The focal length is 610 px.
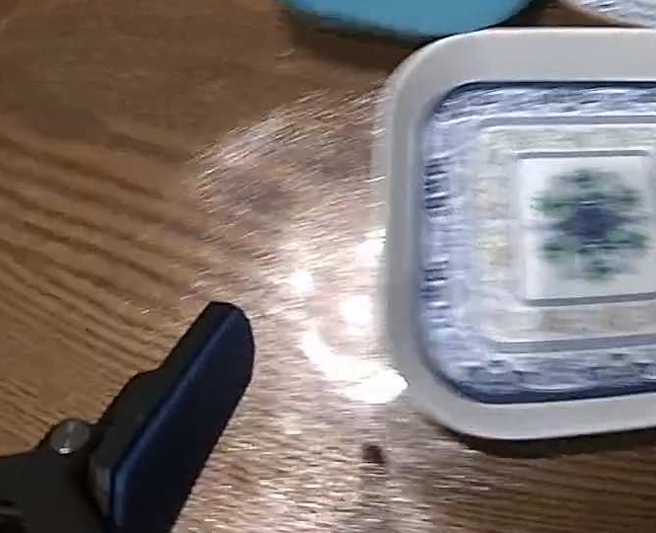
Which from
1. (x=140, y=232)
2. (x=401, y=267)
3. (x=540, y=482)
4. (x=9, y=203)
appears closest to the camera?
(x=540, y=482)

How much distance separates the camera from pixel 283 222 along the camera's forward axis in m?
0.208

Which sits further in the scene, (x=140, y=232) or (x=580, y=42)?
(x=140, y=232)

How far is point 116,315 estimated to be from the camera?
209mm

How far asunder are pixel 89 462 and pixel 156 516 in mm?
12

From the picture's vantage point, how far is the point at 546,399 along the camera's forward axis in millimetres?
167

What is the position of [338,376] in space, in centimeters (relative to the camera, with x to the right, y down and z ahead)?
(0.2, 3.4, 18.6)

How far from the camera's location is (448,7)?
222 millimetres

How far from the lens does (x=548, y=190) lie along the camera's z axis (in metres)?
0.189

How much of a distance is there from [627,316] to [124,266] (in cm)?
17.3

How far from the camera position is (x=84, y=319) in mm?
212

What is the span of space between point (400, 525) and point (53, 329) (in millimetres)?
139

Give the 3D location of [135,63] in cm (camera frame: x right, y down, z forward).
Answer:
(-9.0, -8.4, 25.1)

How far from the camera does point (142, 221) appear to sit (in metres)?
0.220

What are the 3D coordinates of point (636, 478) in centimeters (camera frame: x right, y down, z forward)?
(8.5, 6.7, 15.5)

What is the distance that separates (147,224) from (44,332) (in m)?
0.059

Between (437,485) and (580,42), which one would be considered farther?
(580,42)

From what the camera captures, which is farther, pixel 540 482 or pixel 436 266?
pixel 436 266

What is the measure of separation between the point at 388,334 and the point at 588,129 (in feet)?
0.330

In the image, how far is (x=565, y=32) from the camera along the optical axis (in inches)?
7.61

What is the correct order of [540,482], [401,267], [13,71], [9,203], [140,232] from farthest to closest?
[13,71], [9,203], [140,232], [401,267], [540,482]

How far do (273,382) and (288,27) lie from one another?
0.144m

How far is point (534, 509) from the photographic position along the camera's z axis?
159 millimetres
